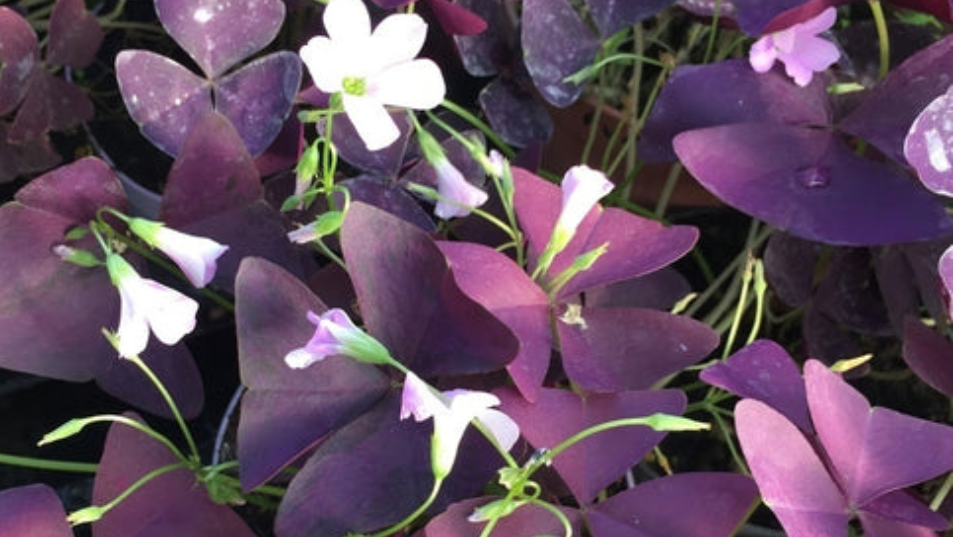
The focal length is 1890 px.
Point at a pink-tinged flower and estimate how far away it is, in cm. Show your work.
Position in the image: (373, 68)
Endpoints: (326, 4), (409, 109)
Size in the image = √((409 − 326)² + (109 − 4)²) = 134 px
Real size ≈ 2.2 cm
Distance = focal length × real size / size in the image = 1890 × 2.2 / 134 = 31.0 cm
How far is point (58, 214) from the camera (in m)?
0.350
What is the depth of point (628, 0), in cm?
37.9
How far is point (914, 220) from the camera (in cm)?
33.7
